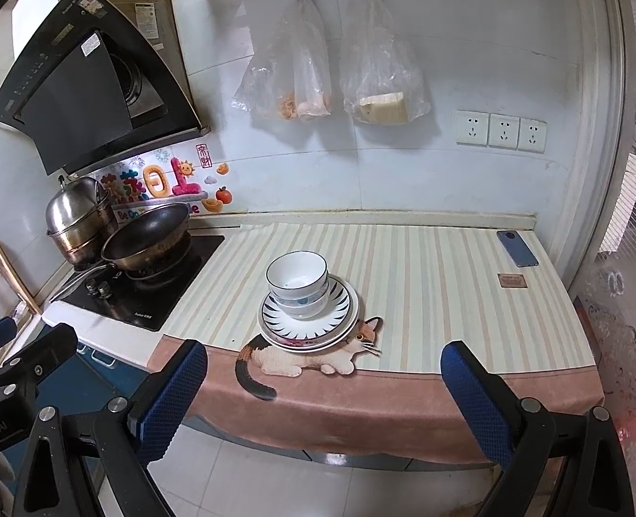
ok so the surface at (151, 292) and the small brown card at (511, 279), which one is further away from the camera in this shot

surface at (151, 292)

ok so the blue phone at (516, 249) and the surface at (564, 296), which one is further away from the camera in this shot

blue phone at (516, 249)

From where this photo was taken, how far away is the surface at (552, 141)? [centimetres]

54.7

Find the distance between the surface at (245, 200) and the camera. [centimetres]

91.3

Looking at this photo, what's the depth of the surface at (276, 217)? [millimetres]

917

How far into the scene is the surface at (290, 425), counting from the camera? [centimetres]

49.6

